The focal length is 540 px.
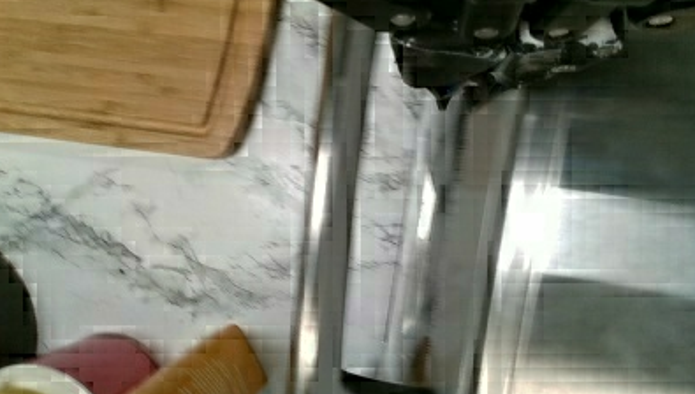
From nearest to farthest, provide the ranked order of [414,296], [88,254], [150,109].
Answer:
[414,296], [150,109], [88,254]

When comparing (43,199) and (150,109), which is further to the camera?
(43,199)

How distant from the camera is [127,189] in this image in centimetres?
41.7

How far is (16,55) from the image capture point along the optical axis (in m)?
0.40

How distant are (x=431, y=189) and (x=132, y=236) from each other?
0.765 ft

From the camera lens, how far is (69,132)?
0.40 meters

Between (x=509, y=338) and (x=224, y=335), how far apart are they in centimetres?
26.1

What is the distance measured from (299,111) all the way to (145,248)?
6.22 inches

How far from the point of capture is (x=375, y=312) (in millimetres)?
394

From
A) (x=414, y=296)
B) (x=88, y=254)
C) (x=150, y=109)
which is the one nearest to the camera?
(x=414, y=296)

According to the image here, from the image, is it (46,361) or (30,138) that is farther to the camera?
(30,138)

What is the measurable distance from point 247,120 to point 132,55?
0.09 m

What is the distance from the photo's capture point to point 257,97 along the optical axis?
398 mm

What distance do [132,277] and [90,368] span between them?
3.03 inches

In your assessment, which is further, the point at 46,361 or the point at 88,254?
the point at 88,254

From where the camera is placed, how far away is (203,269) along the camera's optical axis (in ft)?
1.35

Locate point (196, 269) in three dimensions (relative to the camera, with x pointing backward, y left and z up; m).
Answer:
(-0.413, 0.114, -0.055)

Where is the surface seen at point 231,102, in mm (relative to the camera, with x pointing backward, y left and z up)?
(-381, 81, 66)

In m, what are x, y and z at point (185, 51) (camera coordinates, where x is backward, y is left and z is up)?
(-0.385, 0.114, 0.102)

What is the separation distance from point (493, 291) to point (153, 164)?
0.31 metres

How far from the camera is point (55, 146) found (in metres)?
0.42

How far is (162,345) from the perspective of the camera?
420 millimetres

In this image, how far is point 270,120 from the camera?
15.69 inches
